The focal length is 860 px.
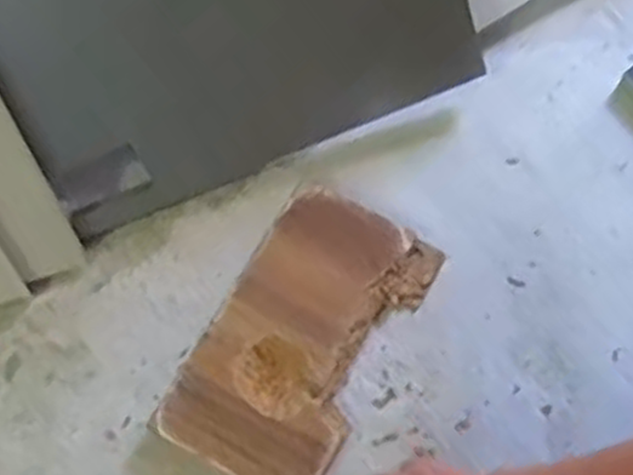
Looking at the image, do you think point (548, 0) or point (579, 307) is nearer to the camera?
point (579, 307)

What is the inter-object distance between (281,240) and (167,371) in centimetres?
13.1

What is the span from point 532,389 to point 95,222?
1.170ft

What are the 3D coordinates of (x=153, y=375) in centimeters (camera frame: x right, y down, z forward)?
(-12.1, 10.4, 66.1)

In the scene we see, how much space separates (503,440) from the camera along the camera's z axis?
1.990 ft

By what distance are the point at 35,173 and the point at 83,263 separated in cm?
7.8

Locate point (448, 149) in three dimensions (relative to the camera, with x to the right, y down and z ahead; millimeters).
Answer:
(106, -70, 688)

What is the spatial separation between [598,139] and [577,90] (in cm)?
4.8

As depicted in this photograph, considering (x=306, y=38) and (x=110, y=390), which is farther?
(x=306, y=38)

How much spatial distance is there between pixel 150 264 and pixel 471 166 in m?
0.263

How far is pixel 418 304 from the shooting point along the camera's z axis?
2.112ft

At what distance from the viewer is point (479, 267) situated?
65.4cm

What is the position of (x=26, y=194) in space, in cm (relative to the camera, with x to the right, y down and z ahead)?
(-20.8, -3.0, 65.8)

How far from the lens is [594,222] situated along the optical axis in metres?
0.658

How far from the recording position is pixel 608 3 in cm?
71.3

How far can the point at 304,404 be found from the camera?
0.618 metres

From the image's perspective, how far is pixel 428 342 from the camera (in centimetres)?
63.3

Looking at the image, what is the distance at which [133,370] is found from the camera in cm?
66.2

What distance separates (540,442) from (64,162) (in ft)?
1.324

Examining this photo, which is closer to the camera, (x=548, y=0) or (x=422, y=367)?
(x=422, y=367)

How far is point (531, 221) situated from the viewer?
66.3 cm
